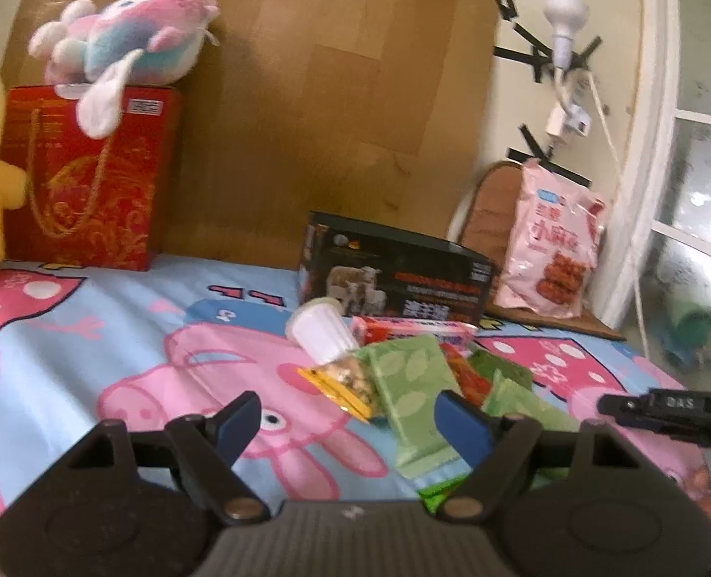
The range from the camera to the surface at (50, 250) is 29.7 centimetres.
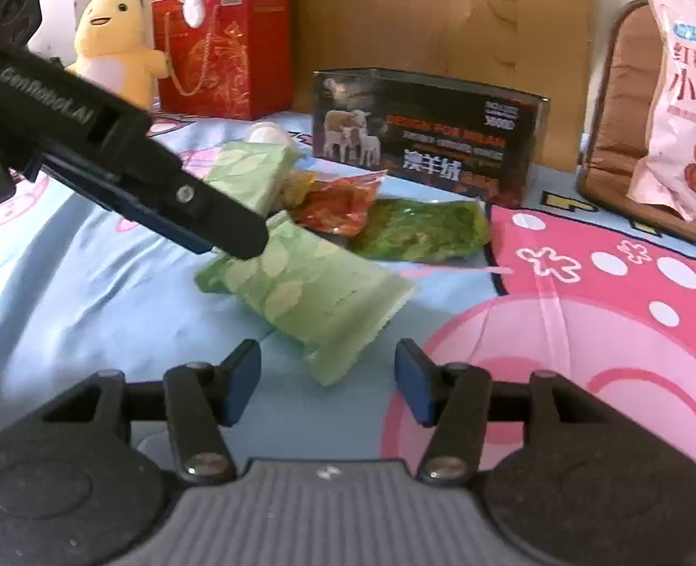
The range from the camera to the surface at (654, 224) is 27.7 centimetres.
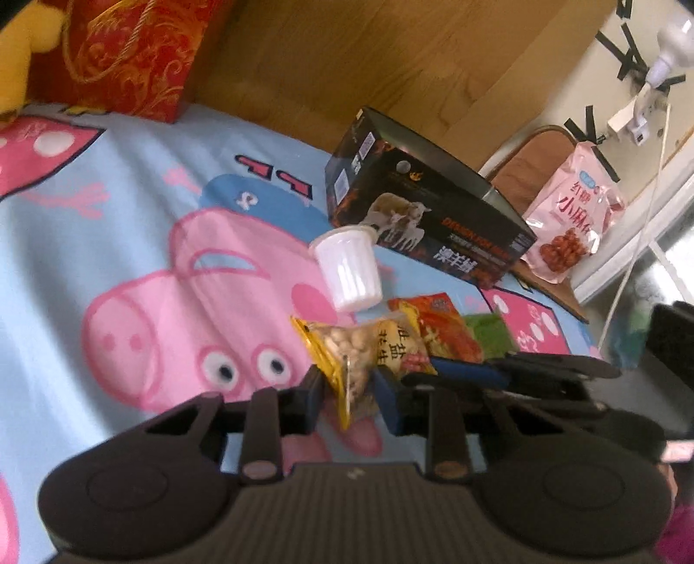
The range from the camera to the surface at (517, 115) is 36.7 centimetres.
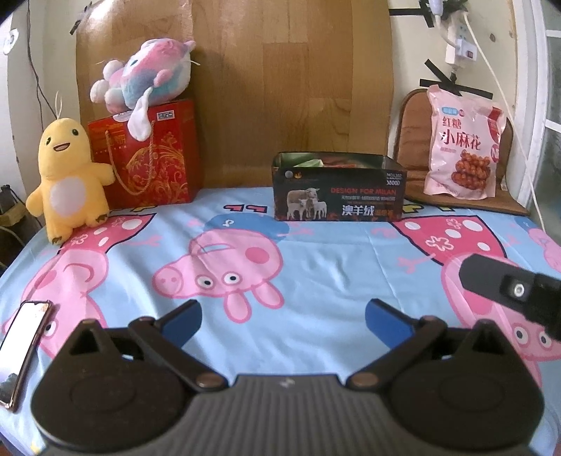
The range from the camera to the surface at (75, 220) is 35.8 centimetres.
